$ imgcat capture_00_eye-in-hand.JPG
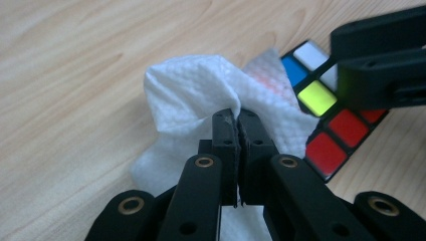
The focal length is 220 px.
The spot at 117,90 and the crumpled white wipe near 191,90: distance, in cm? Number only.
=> 8.9
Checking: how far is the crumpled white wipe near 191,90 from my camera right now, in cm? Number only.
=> 8.9
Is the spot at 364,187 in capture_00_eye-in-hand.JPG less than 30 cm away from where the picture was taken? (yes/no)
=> yes
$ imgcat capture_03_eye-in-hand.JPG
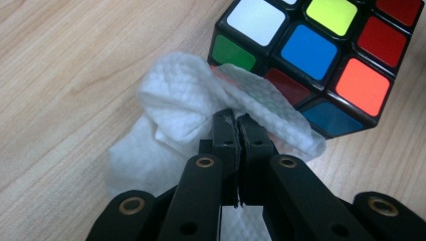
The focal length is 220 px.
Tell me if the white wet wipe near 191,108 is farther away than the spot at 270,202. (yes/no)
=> yes
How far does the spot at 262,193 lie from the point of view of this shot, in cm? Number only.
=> 7.2
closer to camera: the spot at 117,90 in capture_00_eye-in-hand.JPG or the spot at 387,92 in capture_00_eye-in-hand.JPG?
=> spot at 387,92 in capture_00_eye-in-hand.JPG
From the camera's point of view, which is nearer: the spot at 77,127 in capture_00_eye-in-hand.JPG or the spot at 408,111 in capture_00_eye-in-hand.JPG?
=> spot at 77,127 in capture_00_eye-in-hand.JPG
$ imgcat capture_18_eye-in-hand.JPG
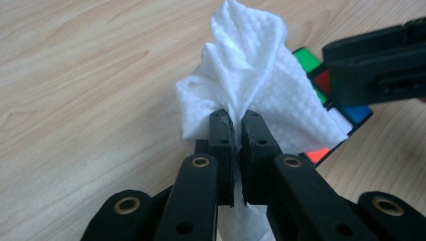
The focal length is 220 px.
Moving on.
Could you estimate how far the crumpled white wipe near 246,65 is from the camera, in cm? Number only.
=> 9.1
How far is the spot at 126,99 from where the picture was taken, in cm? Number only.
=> 16.0
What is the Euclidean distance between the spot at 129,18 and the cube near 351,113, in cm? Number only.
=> 19.0
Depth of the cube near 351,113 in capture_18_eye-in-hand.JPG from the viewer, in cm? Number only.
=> 11.4
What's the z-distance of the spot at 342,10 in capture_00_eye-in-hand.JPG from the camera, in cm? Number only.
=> 22.1
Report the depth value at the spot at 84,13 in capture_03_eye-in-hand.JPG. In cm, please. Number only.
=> 11.9
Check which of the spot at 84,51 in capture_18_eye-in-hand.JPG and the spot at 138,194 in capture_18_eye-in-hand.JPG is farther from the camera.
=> spot at 84,51 in capture_18_eye-in-hand.JPG
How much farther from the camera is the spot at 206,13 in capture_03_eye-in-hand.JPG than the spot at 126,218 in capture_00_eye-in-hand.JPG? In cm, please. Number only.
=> 7.7
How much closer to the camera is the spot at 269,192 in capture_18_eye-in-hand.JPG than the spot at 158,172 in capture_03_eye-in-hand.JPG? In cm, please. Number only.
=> 2.3
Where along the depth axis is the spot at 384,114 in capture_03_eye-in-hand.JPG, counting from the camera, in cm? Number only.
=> 13.0
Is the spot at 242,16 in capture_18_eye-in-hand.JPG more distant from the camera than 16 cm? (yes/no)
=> no
